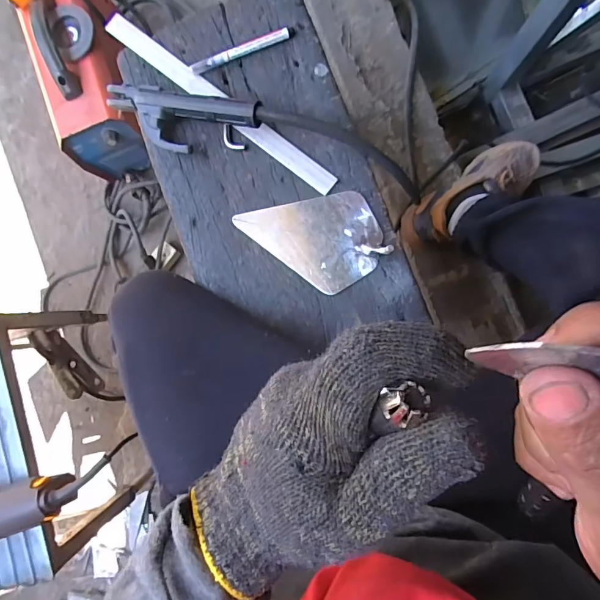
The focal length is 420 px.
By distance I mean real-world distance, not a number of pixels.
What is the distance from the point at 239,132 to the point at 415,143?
415mm

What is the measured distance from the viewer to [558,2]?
718mm

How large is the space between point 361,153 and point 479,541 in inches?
16.14

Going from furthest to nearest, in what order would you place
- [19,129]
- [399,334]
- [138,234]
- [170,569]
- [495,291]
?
[19,129]
[138,234]
[495,291]
[170,569]
[399,334]

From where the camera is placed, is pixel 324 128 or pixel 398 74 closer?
pixel 324 128

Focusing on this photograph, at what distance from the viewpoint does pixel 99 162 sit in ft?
2.714

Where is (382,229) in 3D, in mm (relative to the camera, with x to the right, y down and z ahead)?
(97, -83, 496)

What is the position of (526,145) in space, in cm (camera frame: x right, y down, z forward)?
(40.3, -27.4, 75.0)

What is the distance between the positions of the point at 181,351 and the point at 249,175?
0.755 feet

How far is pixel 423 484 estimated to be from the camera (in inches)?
6.35

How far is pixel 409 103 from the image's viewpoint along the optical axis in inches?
31.10

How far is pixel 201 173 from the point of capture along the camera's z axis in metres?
0.526

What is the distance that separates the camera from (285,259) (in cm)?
51.1

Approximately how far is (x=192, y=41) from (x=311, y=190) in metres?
0.246

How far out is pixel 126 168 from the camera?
88.7 cm

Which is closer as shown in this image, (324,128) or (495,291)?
(324,128)

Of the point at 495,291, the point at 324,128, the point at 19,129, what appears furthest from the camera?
the point at 19,129

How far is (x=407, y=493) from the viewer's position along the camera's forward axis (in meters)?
0.163

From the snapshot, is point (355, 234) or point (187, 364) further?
point (355, 234)

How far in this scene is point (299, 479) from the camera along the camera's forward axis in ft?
0.572

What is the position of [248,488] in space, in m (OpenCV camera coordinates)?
(-0.024, 0.087, 0.196)

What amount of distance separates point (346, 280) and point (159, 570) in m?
0.352

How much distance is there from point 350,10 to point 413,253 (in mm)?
482
